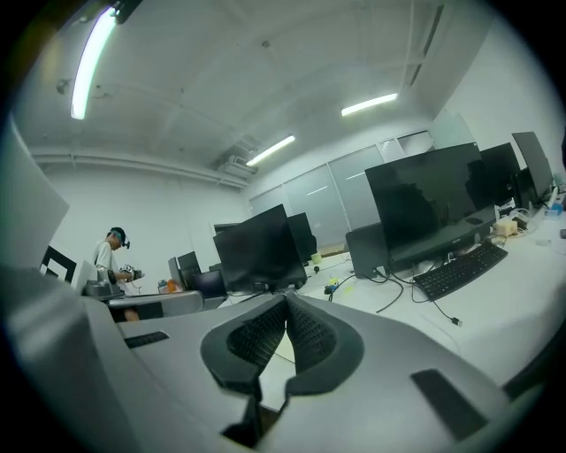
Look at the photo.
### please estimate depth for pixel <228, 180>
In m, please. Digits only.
3.53

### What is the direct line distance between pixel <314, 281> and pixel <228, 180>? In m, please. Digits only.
3.68

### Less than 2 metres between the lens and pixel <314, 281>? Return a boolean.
True

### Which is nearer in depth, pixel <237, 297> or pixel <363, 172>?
pixel <237, 297>

